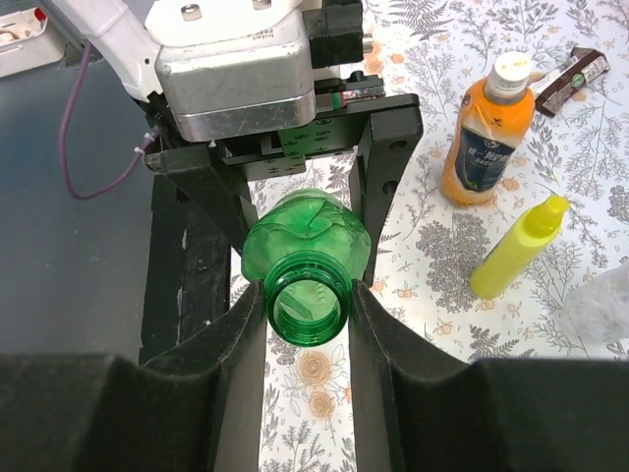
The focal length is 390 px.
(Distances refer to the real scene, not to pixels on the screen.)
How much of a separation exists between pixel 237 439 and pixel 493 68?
34.7 cm

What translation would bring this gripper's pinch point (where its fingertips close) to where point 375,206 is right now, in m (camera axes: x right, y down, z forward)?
(0.033, -0.037, 0.054)

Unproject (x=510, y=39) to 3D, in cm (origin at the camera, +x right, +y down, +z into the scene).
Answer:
(30.4, -31.1, 59.3)

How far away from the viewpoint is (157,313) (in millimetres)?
526

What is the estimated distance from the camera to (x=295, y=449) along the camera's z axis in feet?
1.43

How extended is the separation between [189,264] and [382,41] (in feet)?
1.55

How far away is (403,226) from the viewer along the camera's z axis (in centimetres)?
51.0

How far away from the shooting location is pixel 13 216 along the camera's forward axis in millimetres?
637

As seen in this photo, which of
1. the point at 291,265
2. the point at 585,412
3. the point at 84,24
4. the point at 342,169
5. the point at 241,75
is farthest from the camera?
the point at 342,169

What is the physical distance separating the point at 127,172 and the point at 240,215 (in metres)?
0.51

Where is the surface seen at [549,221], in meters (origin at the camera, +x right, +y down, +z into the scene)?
(0.175, -0.014, 0.286)

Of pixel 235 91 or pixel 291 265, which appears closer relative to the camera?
pixel 235 91

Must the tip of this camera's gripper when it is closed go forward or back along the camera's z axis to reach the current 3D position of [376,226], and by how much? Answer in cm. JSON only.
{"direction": "forward", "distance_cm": 6.5}

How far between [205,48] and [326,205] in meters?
0.09

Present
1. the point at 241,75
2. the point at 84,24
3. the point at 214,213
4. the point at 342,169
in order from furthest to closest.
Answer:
1. the point at 342,169
2. the point at 84,24
3. the point at 214,213
4. the point at 241,75

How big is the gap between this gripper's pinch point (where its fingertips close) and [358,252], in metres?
0.03

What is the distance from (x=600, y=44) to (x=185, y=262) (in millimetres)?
682

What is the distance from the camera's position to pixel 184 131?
0.12 m

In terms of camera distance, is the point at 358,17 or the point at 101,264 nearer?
the point at 358,17

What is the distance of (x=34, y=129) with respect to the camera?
2.310ft

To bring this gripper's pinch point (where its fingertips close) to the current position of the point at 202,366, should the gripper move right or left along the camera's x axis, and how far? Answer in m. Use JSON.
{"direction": "left", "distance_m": 0.019}

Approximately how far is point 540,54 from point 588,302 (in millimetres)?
394

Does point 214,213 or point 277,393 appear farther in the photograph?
point 277,393

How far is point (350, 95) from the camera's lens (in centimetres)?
16.1

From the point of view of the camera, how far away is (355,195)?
0.737 feet

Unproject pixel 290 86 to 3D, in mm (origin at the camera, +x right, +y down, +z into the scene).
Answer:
(-7, -42, 106)

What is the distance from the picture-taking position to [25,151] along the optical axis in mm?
688
